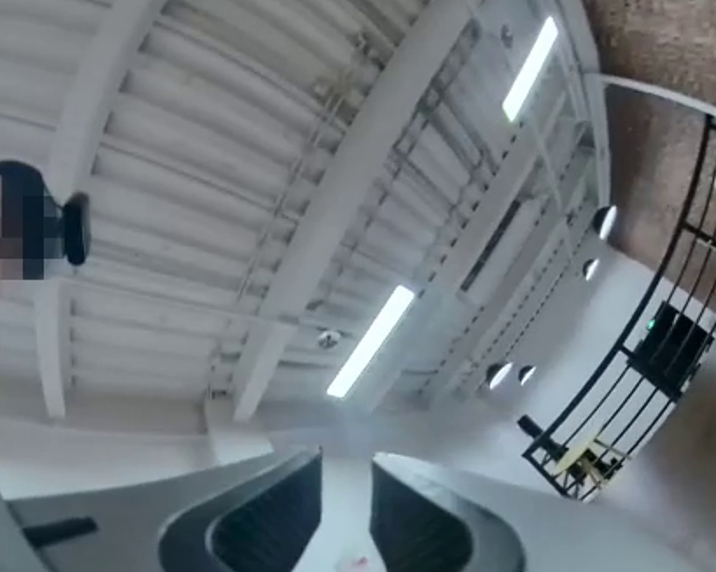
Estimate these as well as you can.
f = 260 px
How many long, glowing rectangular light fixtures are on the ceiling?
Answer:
Two
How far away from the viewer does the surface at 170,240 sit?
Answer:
about 150cm
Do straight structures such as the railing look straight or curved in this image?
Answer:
Curved, from wide-angle lens distortion
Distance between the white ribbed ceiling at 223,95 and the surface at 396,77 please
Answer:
about 114cm
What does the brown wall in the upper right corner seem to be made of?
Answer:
Brick
